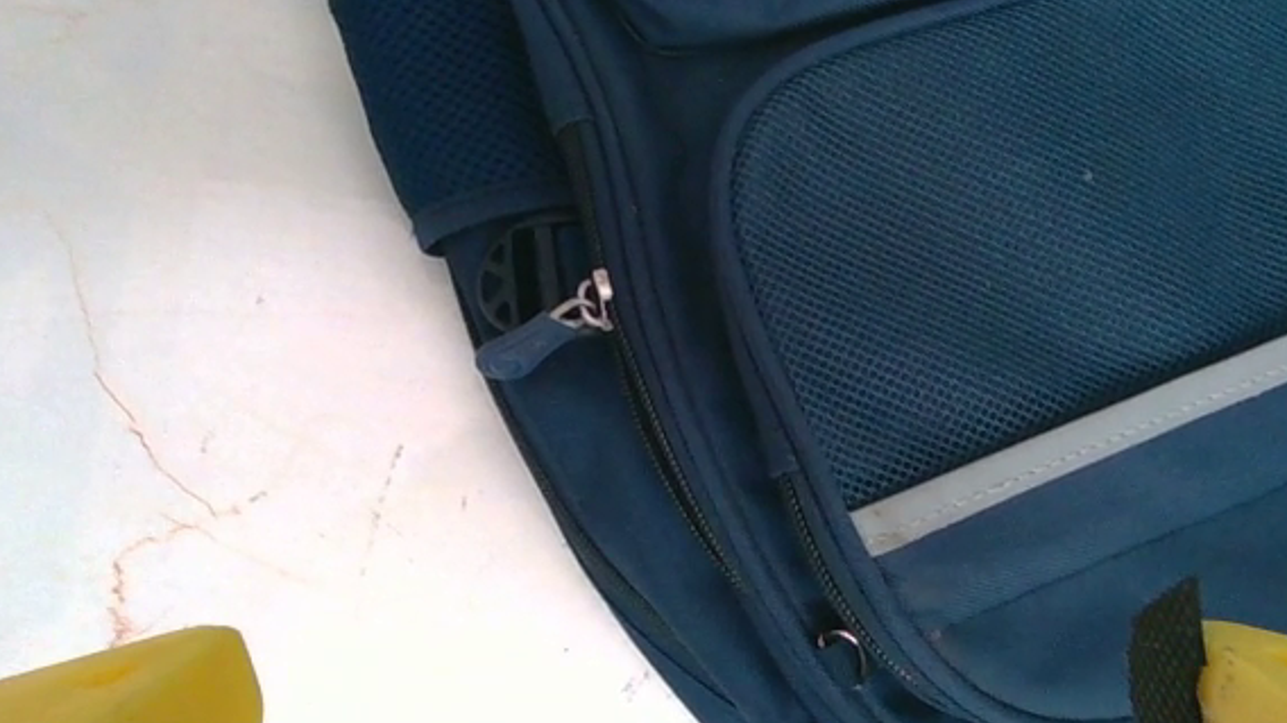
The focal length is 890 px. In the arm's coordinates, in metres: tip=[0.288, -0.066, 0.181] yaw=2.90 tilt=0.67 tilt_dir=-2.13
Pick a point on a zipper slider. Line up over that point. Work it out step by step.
Zipper slider: at (508, 356)
Where the gripper would land: (568, 557)
Error right in the picture ≈ -0.018 m
Error up in the picture ≈ 0.049 m
Picture right, in the arm's axes = (cos(yaw), sin(yaw)) = (cos(2.90), sin(2.90)) = (-0.971, 0.239)
Picture up, in the arm's axes = (-sin(yaw), cos(yaw)) = (-0.239, -0.971)
Move = error right × picture right + error up × picture up = -0.018 × (-0.971, 0.239) + 0.049 × (-0.239, -0.971) = (0.006, -0.052) m
Goal = tip + move = (0.288, -0.066) + (0.006, -0.052) = (0.294, -0.118) m
Distance to move = √(0.006² + (-0.052)²) = 0.052 m
Already lined up (within 0.02 m)? 0.052 ≥ 0.02, so no
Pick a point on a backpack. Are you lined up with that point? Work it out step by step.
Backpack: at (905, 175)
Where the gripper would land: (568, 557)
Error right in the picture ≈ 0.067 m
Error up in the picture ≈ 0.087 m
Picture right, in the arm's axes = (cos(yaw), sin(yaw)) = (cos(2.90), sin(2.90)) = (-0.971, 0.239)
Picture up, in the arm's axes = (-sin(yaw), cos(yaw)) = (-0.239, -0.971)
Move = error right × picture right + error up × picture up = 0.067 × (-0.971, 0.239) + 0.087 × (-0.239, -0.971) = (-0.086, -0.068) m
Goal = tip + move = (0.288, -0.066) + (-0.086, -0.068) = (0.202, -0.134) m
Distance to move = √((-0.086)² + (-0.068)²) = 0.110 m
Lined up (within 0.02 m)? 0.110 ≥ 0.02, so no
